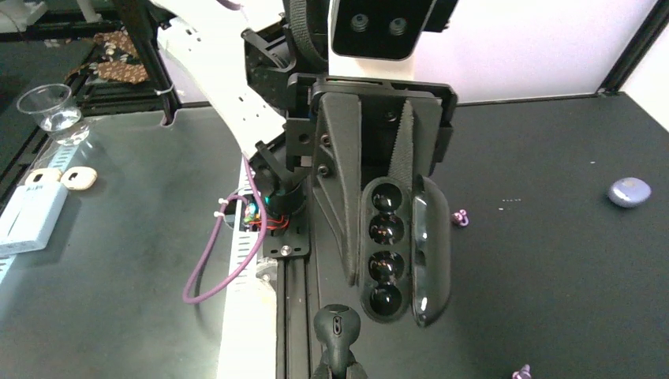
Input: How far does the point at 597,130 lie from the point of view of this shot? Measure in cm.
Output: 68.0 cm
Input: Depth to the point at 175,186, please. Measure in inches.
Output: 24.0 in
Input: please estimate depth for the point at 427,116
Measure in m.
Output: 0.182 m
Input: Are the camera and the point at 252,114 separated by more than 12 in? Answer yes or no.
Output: yes
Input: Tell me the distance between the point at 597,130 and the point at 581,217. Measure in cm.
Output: 25.0 cm
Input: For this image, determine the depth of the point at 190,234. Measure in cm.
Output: 54.2 cm
